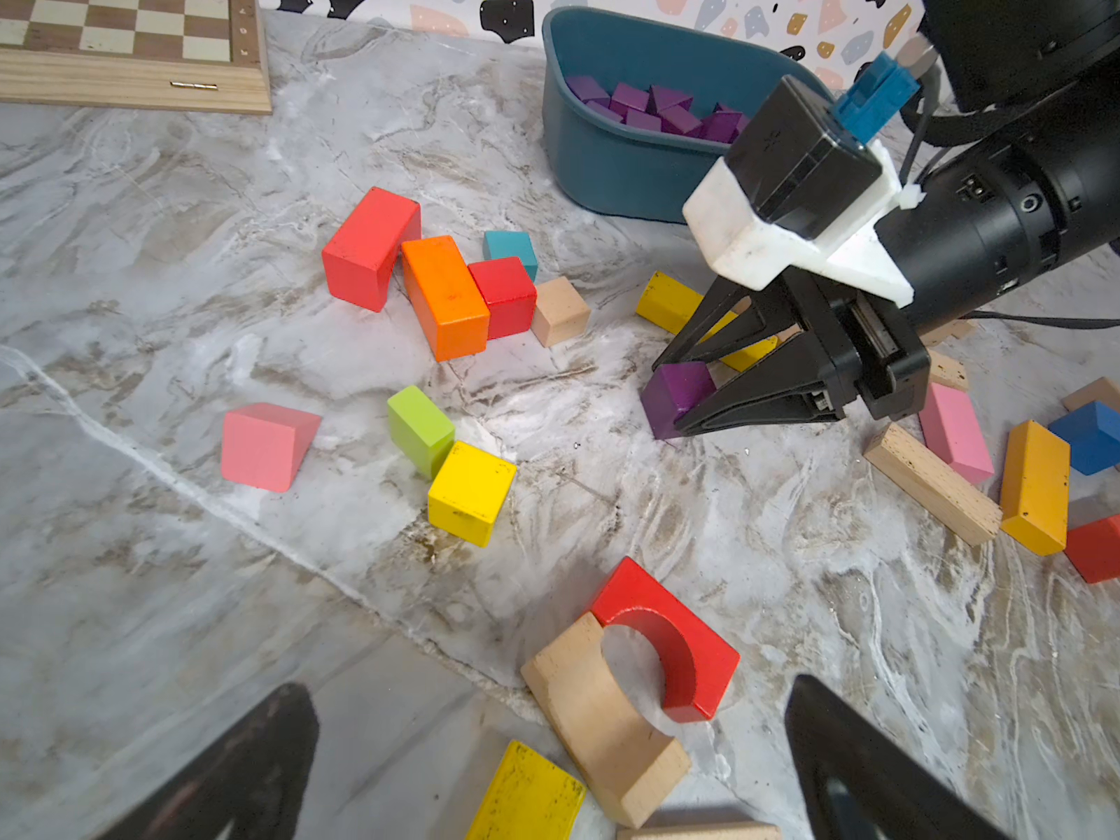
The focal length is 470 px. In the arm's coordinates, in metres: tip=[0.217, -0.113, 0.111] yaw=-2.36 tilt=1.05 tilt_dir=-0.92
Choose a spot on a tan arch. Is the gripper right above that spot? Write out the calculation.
Tan arch: at (596, 712)
Where the gripper would land: (490, 728)
Gap right in the picture: about 0.040 m
Gap up in the picture: about 0.006 m
Picture right, in the arm's axes = (cos(yaw), sin(yaw)) = (cos(-2.36), sin(-2.36)) = (-0.710, -0.704)
Picture up, in the arm's axes = (-sin(yaw), cos(yaw)) = (0.704, -0.710)
Move = gap right * picture right + gap up * picture up = 0.040 * (-0.710, -0.704) + 0.006 * (0.704, -0.710) = (-0.024, -0.032) m
New position = tip + move = (0.217, -0.113) + (-0.024, -0.032) = (0.193, -0.145) m
Length of the move = sqrt((-0.024)^2 + (-0.032)^2) = 0.040 m
Lined up (within 0.02 m)? 0.040 >= 0.02, so no
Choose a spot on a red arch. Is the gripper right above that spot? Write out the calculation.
Red arch: at (680, 653)
Where the gripper would land: (490, 728)
Gap right in the picture: about 0.073 m
Gap up in the picture: about 0.025 m
Picture right, in the arm's axes = (cos(yaw), sin(yaw)) = (cos(-2.36), sin(-2.36)) = (-0.710, -0.704)
Picture up, in the arm's axes = (-sin(yaw), cos(yaw)) = (0.704, -0.710)
Move = gap right * picture right + gap up * picture up = 0.073 * (-0.710, -0.704) + 0.025 * (0.704, -0.710) = (-0.034, -0.069) m
New position = tip + move = (0.217, -0.113) + (-0.034, -0.069) = (0.183, -0.182) m
Length of the move = sqrt((-0.034)^2 + (-0.069)^2) = 0.077 m
Lined up (within 0.02 m)? 0.077 >= 0.02, so no
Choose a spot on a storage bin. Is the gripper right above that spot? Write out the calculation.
Storage bin: at (613, 169)
Where the gripper would land: (490, 728)
Gap right in the picture: about 0.057 m
Gap up in the picture: about 0.307 m
Picture right, in the arm's axes = (cos(yaw), sin(yaw)) = (cos(-2.36), sin(-2.36)) = (-0.710, -0.704)
Picture up, in the arm's axes = (-sin(yaw), cos(yaw)) = (0.704, -0.710)
Move = gap right * picture right + gap up * picture up = 0.057 * (-0.710, -0.704) + 0.307 * (0.704, -0.710) = (0.176, -0.258) m
New position = tip + move = (0.217, -0.113) + (0.176, -0.258) = (0.393, -0.371) m
Length of the move = sqrt(0.176^2 + (-0.258)^2) = 0.312 m
Lined up (within 0.02 m)? 0.312 >= 0.02, so no
